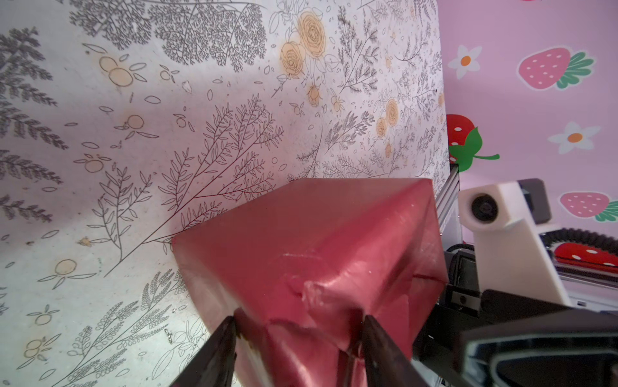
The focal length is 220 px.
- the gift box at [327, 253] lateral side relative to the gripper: right
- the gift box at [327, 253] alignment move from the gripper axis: right by 1.1 cm, then up by 3.4 cm
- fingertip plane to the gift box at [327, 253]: 0.5 cm
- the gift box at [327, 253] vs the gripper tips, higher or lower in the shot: higher
